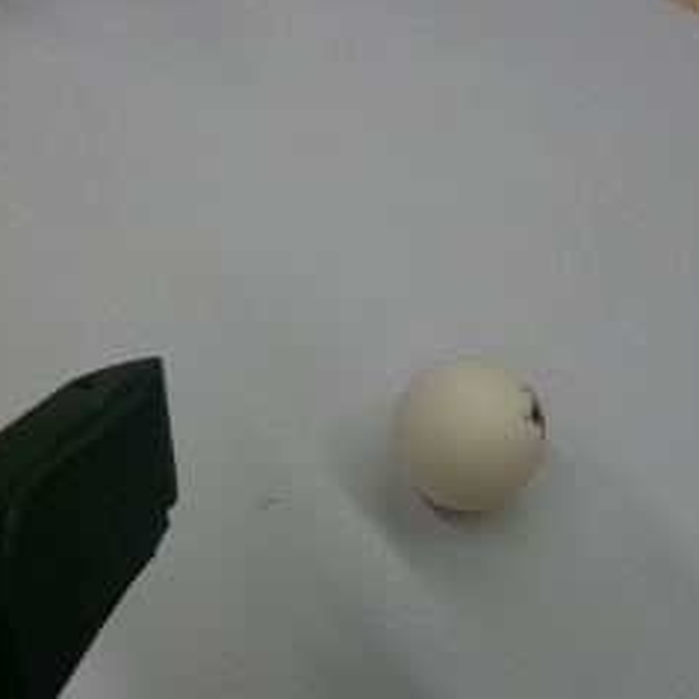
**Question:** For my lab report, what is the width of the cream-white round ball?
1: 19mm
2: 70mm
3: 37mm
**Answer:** 3

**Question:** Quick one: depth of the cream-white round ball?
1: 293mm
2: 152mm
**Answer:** 2

